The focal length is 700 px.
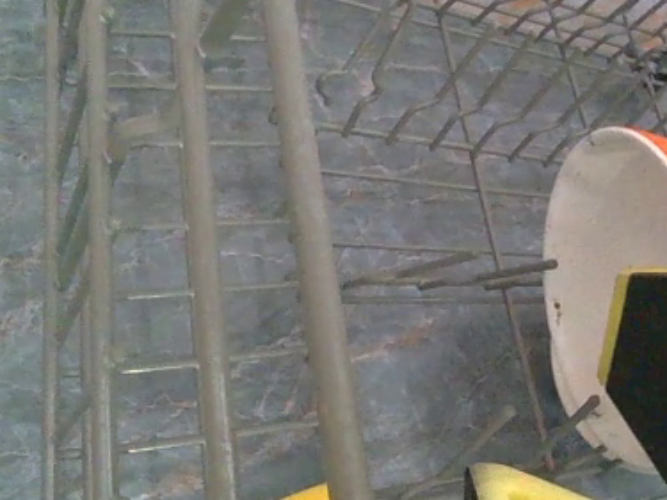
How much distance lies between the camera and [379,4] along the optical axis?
0.474 metres

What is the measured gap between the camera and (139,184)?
34.5cm

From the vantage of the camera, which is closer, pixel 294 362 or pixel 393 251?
pixel 294 362

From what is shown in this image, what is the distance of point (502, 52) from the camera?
51.6 cm

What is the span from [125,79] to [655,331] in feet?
0.940

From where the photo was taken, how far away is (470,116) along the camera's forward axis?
1.542 feet

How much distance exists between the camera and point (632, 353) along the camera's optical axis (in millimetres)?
181

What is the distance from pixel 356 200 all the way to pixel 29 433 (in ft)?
0.654

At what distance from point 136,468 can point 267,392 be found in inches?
2.56

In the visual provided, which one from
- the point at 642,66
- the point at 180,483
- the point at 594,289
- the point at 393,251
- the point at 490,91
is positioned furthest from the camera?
the point at 642,66

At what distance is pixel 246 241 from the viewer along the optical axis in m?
0.358

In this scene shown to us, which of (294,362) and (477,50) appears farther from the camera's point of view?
(477,50)

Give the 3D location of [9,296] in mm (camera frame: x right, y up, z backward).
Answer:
(-130, -19, -301)

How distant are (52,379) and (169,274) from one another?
2.70 inches

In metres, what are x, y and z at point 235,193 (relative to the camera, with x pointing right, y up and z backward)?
(-0.049, 0.029, -0.366)

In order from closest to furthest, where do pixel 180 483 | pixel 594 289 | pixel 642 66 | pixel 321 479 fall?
pixel 594 289 → pixel 180 483 → pixel 321 479 → pixel 642 66

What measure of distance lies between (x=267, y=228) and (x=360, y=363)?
0.274 feet

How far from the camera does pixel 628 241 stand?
0.844 ft

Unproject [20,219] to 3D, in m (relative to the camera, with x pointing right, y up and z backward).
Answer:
(-0.133, 0.013, -0.315)

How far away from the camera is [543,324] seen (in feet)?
1.371

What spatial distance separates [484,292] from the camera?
410 millimetres

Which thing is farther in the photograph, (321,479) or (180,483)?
(321,479)

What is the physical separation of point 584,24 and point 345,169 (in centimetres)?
27.7
